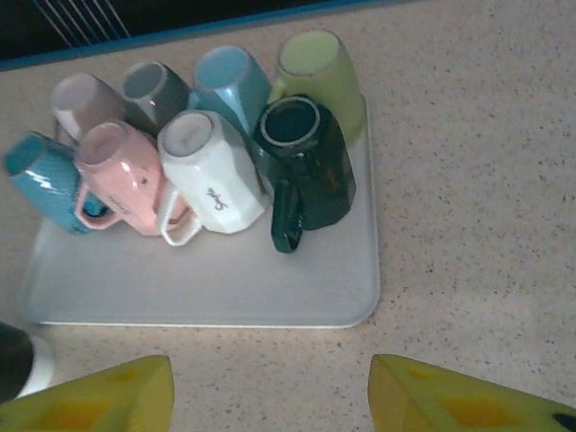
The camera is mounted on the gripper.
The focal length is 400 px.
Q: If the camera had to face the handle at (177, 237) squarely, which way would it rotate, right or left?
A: left
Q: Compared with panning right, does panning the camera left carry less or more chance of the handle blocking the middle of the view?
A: more
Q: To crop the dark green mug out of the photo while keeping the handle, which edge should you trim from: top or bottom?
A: top
